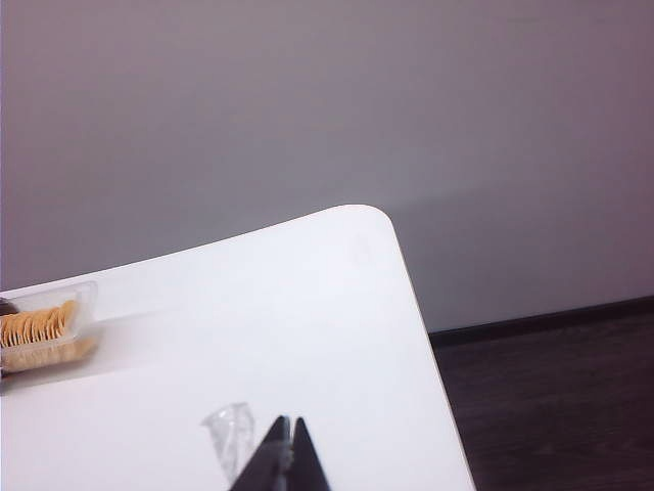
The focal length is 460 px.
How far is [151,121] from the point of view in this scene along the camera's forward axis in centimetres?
73.1

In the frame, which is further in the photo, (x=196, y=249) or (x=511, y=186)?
(x=511, y=186)

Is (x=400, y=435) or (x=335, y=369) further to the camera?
(x=335, y=369)

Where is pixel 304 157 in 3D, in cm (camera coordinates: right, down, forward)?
(-5.0, -15.0, 80.1)

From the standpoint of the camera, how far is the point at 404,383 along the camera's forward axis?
0.326m

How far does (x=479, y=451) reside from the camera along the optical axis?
3.328 feet

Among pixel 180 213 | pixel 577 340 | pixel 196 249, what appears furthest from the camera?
pixel 577 340

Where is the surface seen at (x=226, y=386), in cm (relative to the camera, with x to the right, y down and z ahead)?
(-8.0, 10.7, 35.2)

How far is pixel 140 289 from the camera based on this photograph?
454mm

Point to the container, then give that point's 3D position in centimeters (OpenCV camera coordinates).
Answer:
[46, 327], at (-22.5, 6.6, 36.6)

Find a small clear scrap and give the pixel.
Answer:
[230,440]

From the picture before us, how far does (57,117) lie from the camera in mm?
714

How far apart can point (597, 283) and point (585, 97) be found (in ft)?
1.651

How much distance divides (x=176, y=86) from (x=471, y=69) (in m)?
0.452

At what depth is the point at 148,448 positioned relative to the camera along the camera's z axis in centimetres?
32.2

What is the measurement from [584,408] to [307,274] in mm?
912

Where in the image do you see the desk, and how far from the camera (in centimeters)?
(307, 307), 39.8 centimeters

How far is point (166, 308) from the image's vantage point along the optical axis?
1.404ft

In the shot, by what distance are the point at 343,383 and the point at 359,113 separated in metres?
0.527

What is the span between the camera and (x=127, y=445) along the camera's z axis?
327 mm
